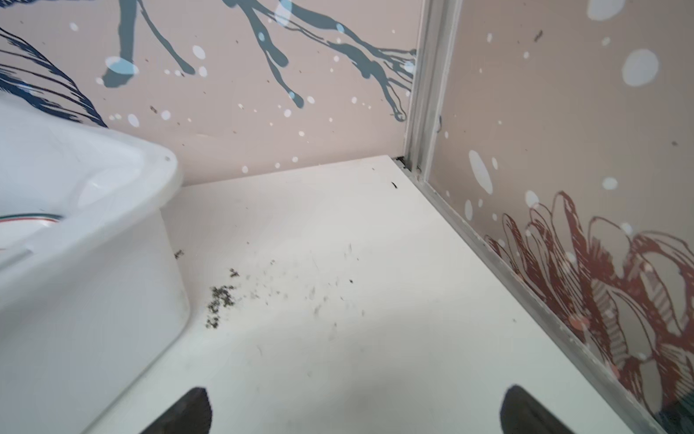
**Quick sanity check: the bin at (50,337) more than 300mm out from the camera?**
No

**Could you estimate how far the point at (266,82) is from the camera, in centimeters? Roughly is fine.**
Approx. 42cm

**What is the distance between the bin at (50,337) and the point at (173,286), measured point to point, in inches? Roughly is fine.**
Approx. 3in

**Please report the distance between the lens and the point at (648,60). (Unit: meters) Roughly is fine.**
Approx. 0.21m

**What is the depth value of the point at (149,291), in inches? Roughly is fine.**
Approx. 8in

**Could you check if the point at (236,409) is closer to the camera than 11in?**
Yes

